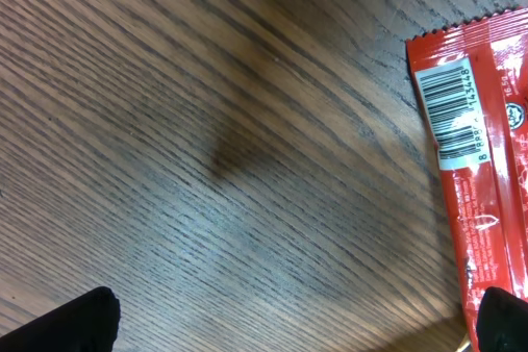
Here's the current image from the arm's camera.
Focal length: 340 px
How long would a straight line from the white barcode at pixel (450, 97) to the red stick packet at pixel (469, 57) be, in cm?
~1.2 centimetres
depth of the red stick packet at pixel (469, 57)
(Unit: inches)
~3.9 inches
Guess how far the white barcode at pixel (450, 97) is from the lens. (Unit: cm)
~10.4 centimetres
